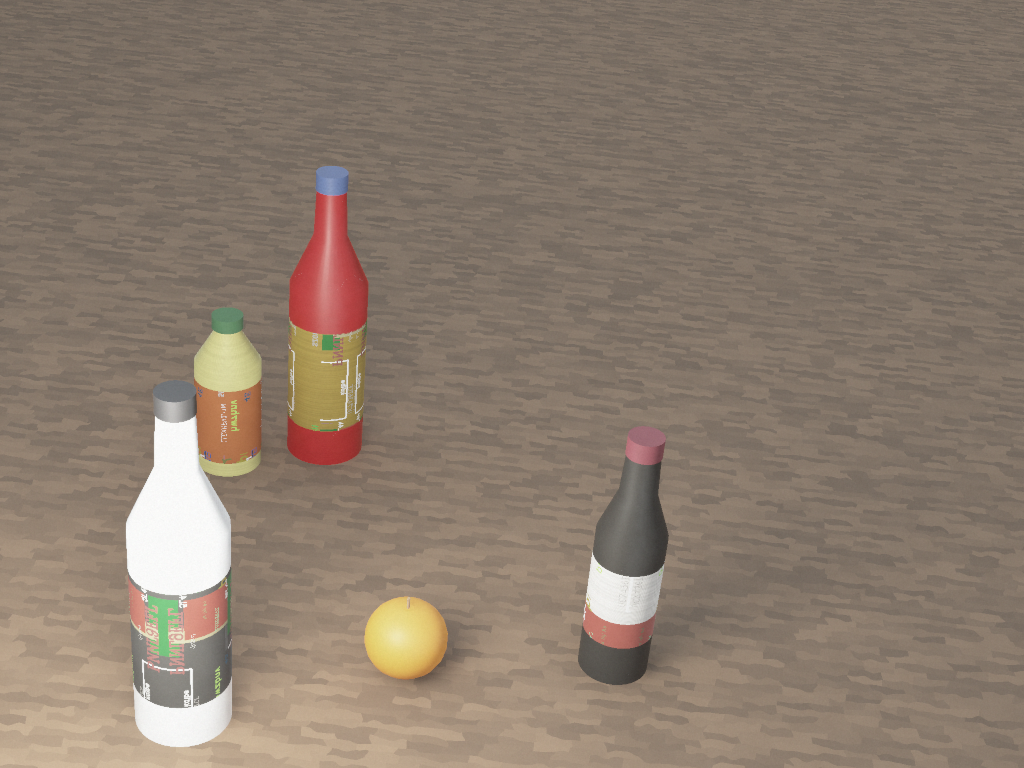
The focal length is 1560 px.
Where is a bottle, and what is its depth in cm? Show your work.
Pixel: (228, 397)
Endpoints: (228, 307), (228, 475)
Apparent span = 475 − 307 = 168 px
Real span ≈ 17.0 cm
Distance = focal length × real span ÷ apparent span = 1560 × 17.0 ÷ 168 = 157.9 cm
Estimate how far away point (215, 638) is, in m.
1.180
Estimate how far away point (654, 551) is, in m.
1.256
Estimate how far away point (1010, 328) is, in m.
1.959
